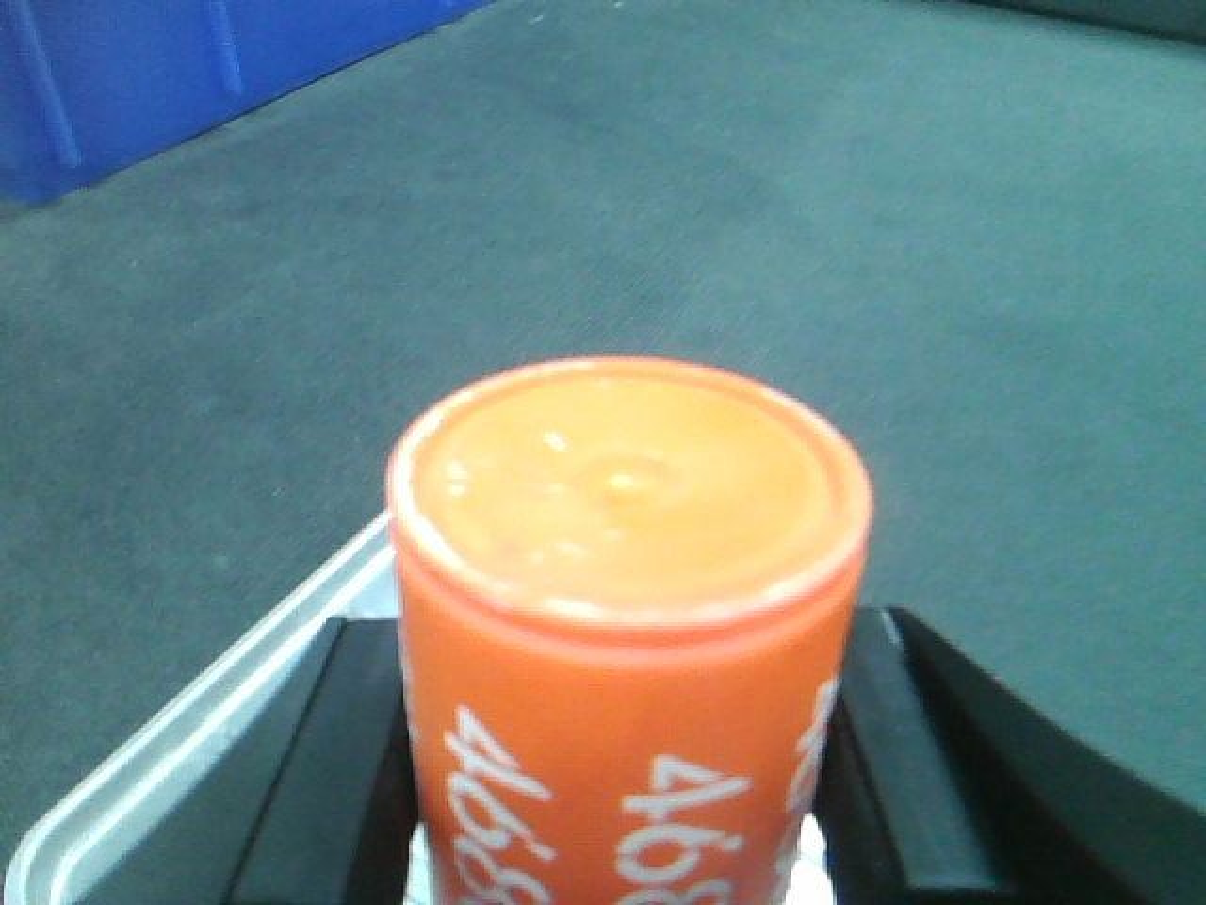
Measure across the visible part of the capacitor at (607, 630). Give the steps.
Real size ~ 3.7 cm
Edges: (400, 630), (848, 630)
Size in pixels = 848 - 400 = 448 px
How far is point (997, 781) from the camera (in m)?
0.078
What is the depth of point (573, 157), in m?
0.492
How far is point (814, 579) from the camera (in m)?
0.072
